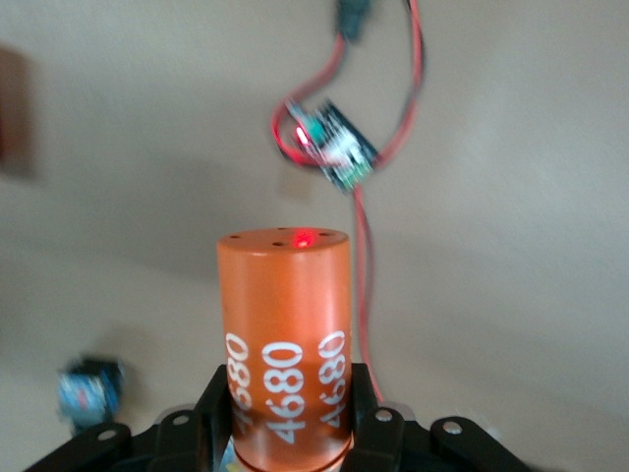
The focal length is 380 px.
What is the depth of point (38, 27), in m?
0.240
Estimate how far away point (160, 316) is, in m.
0.294
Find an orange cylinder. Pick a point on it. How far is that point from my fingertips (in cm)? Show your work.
Where the fingertips would meet: at (293, 384), depth ≈ 16.4 cm
Orange cylinder: at (285, 275), depth ≈ 11.3 cm
Forward = object depth - fingertip depth = 11.3 - 16.4 = -5.1 cm
Right of the fingertips ≈ 0.1 cm
Down from the fingertips ≈ -5.2 cm
Straight-line distance = sqrt(forward^2 + right^2 + down^2) = sqrt((-5.1)^2 + 0.1^2 + (-5.2)^2) = 7.3 cm
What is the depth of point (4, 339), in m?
0.305
